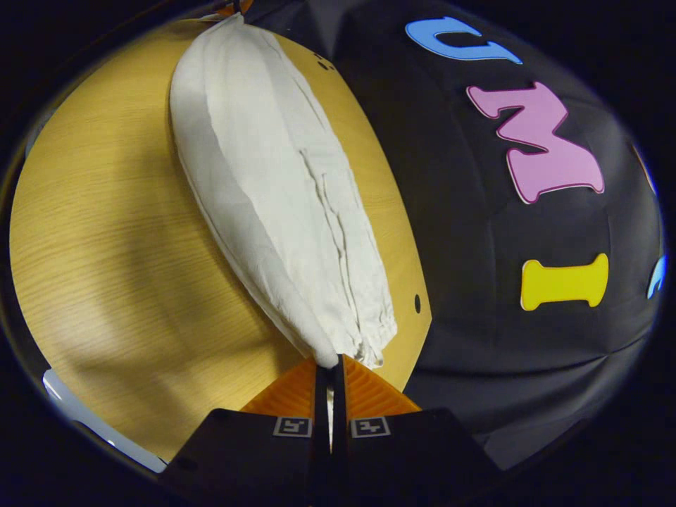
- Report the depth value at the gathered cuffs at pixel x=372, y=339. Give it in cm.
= 30.6
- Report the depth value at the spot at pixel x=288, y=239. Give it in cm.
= 22.4
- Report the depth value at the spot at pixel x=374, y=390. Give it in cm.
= 9.4
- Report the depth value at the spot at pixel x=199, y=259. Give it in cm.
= 14.5
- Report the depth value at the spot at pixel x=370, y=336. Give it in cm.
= 30.4
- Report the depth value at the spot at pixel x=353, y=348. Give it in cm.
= 26.9
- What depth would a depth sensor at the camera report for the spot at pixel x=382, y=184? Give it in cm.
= 52.4
